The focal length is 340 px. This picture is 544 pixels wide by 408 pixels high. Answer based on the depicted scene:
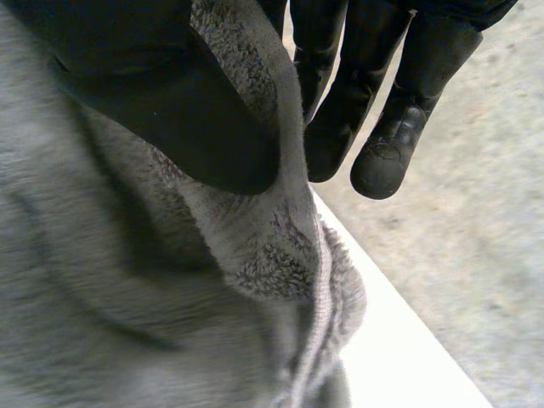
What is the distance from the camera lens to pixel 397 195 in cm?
58.2

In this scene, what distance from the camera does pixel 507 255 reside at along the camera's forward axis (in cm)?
52.2

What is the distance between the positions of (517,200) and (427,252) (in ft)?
0.51

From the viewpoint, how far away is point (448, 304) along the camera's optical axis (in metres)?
0.56

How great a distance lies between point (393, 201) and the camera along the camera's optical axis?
58.4 cm

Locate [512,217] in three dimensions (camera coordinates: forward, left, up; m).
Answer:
(0.517, -0.379, -0.025)

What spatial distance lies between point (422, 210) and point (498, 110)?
192 mm

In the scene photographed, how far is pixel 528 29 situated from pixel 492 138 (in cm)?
16.5

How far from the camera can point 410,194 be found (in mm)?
573

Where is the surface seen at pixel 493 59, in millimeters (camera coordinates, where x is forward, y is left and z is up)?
(518, -351, 221)

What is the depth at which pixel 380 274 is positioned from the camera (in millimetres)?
588

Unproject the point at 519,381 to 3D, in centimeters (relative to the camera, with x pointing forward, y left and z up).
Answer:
(52.2, -39.4, -28.3)

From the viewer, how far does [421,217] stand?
56.8 centimetres

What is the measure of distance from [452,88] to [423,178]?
15.2cm

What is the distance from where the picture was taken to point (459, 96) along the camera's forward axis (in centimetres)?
53.9

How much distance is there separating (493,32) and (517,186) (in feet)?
0.80

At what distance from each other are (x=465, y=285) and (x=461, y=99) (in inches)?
11.91

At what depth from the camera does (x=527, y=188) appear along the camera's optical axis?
50.8 centimetres
